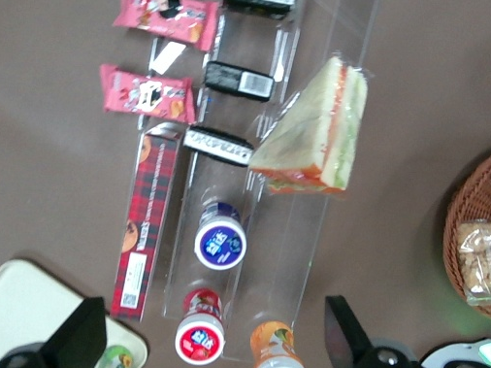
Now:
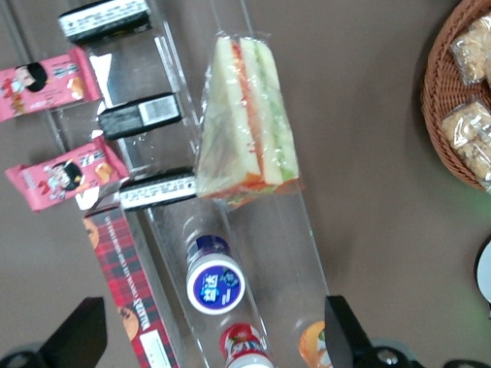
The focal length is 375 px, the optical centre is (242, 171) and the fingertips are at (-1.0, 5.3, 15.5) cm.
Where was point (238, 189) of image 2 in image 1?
[290, 175]
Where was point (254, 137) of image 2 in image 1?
[328, 142]
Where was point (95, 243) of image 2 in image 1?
[142, 159]
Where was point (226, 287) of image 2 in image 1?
[228, 250]
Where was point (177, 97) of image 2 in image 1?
[275, 83]
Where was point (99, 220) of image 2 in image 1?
[155, 143]
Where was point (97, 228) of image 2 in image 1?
[150, 148]
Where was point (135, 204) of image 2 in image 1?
[195, 145]
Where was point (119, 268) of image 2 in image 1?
[148, 190]
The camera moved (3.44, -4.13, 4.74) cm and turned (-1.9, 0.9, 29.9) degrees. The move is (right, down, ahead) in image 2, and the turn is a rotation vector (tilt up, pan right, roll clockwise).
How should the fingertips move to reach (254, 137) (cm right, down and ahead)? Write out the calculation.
Match in image 1: (328, 142)
Lens distortion: small
Corrected for the turn = (328, 142) rotated by (1.9, -0.9, -29.9) degrees = (293, 92)
Disparity in y = 92 - 137 = -45 px
Pixels from centre = 92 - 171 = -79 px
Depth = (focal length * move down - pixels from centre * move ahead) / disparity = (375 * (-4.13) - (-79) * 4.74) / (-45) = (-1548.75 - (-374.46)) / (-45) = -1174.29 / (-45) = 26.1 cm
Right of the camera = (x - centre x) * depth / focal length = (254 - 242) * 26.1 / 375 = 0.8 cm
Down from the camera = (y - centre y) * depth / focal length = (137 - 171) * 26.1 / 375 = -2.4 cm
Offset = (right, down, depth) - fingertips = (0.8, -2.4, 26.1) - (-1.0, 5.3, 15.5) = (1.8, -7.7, 10.6) cm
Would closing now pinch that exact spot? no
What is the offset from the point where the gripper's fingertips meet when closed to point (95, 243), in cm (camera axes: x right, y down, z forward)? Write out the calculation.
Match in image 1: (142, 159)
Lens distortion: small
Corrected for the turn = (142, 159) rotated by (1.9, -0.9, -29.9) degrees = (140, 200)
Disparity in x = 140 - 95 = 45 px
Pixels from centre = 140 - 242 = -102 px
Depth = (focal length * move right - pixels from centre * move ahead) / disparity = (375 * 3.44 - (-102) * 4.74) / 45 = (1290 - (-483.48)) / 45 = 1773.48 / 45 = 39.4 cm
Right of the camera = (x - centre x) * depth / focal length = (95 - 242) * 39.4 / 375 = -15.4 cm
Down from the camera = (y - centre y) * depth / focal length = (243 - 171) * 39.4 / 375 = 7.6 cm
Offset = (right, down, depth) - fingertips = (-15.4, 7.6, 39.4) - (-1.0, 5.3, 15.5) = (-14.4, 2.3, 23.9) cm
Would closing now pinch that exact spot? no
